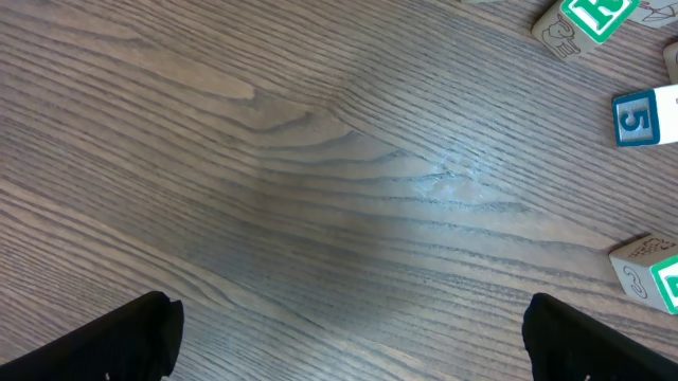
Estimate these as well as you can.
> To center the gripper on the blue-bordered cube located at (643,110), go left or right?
right
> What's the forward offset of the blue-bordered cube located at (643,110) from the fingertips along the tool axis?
about 11.6 centimeters
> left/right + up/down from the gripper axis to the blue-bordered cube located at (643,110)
right: 16.6 centimeters; up: 3.0 centimeters
